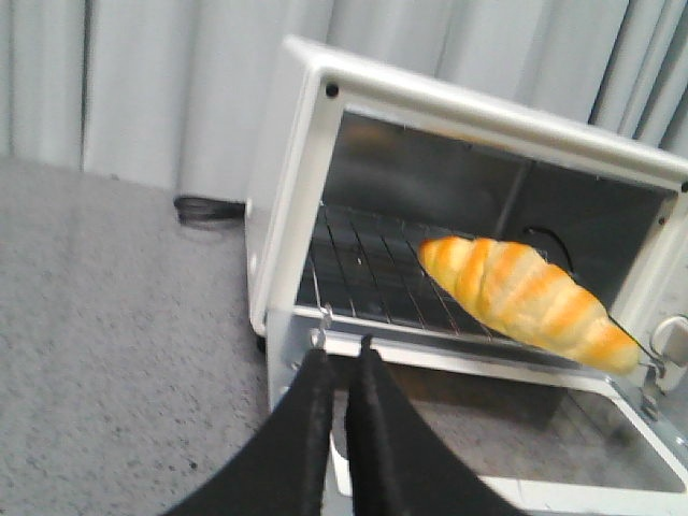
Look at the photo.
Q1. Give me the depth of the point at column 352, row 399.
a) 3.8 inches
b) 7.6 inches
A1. a

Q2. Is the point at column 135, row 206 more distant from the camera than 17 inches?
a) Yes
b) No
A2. a

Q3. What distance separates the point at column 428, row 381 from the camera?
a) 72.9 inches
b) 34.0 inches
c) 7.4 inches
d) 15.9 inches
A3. d

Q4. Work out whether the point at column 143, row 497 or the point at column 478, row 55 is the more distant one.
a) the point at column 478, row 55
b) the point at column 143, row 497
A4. a

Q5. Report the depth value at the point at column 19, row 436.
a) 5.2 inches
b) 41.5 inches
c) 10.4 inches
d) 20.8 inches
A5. c

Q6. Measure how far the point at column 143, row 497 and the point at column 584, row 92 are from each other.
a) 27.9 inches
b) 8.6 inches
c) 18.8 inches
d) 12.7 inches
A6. a

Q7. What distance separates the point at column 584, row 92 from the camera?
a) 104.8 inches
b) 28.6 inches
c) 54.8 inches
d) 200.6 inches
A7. b

